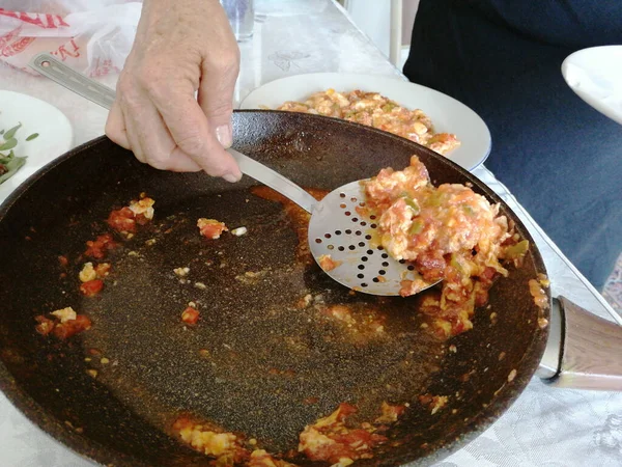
Q1. I need the actual distance from the slotted spoon at 324,221 to the food on plate at 376,116, not the on-screen one. In metres, please. A rough figure will do.
A1. 0.17 metres

Q2. How long is the food on plate at 376,116, measured along its longest visible side? In metres, please. A rough figure will do.
A2. 0.16 metres

Q3. Please, the length of the white plate at 399,93? In metres, please. A rough figure will do.
A3. 0.22 metres

Q4. What's the depth to the white plate at 399,93? In metres, please. A rough figure will do.
A4. 0.79 metres

